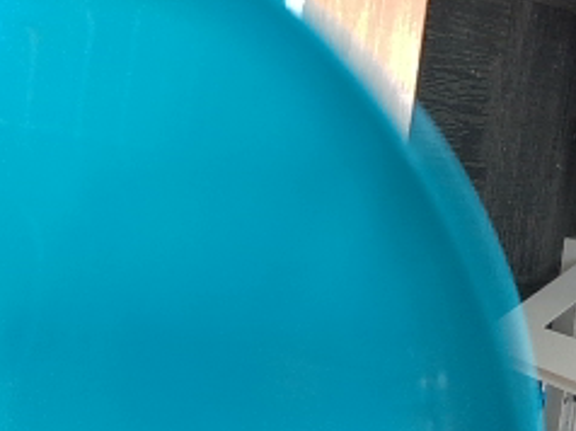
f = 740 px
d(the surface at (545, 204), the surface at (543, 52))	0.34m.
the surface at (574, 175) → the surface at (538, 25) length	0.38m.
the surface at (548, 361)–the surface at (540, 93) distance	0.56m.
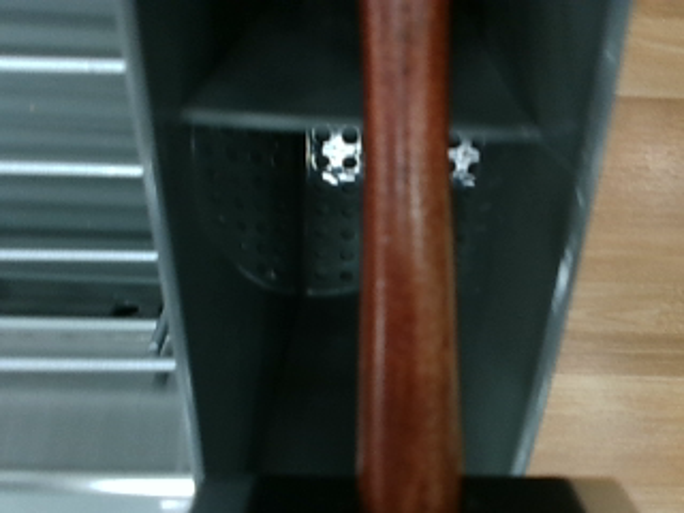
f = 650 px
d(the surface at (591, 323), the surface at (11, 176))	0.24m.
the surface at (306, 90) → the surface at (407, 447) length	0.05m.
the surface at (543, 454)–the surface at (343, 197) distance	0.21m.
